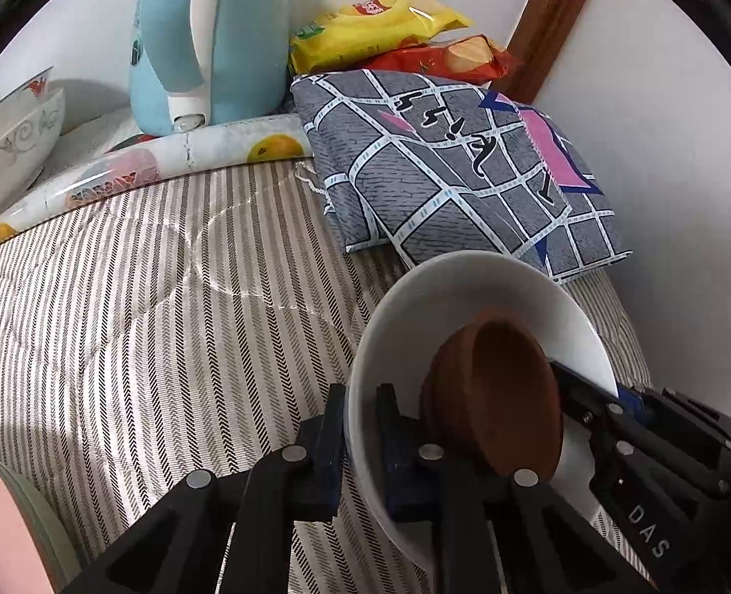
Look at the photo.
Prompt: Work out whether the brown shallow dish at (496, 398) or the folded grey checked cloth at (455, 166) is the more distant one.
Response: The folded grey checked cloth.

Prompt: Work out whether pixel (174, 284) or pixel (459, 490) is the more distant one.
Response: Pixel (174, 284).

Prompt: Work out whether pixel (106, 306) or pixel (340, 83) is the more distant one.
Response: Pixel (340, 83).

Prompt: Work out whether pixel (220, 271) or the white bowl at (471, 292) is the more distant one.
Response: Pixel (220, 271).

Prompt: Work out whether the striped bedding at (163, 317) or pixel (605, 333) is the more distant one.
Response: Pixel (605, 333).

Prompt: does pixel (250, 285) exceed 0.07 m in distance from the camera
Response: Yes.

